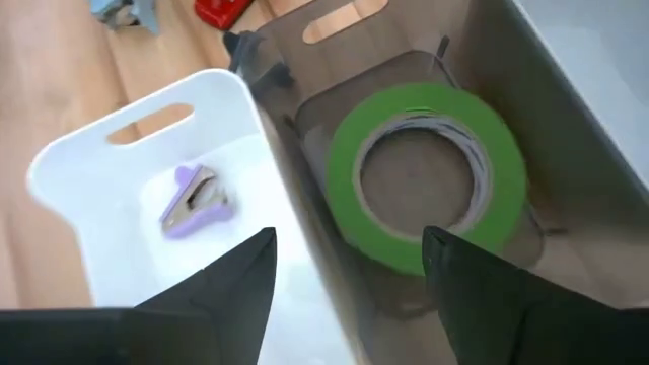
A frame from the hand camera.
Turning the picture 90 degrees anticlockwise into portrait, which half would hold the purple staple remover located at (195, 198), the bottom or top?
bottom

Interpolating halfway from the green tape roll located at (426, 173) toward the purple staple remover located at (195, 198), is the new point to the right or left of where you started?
left

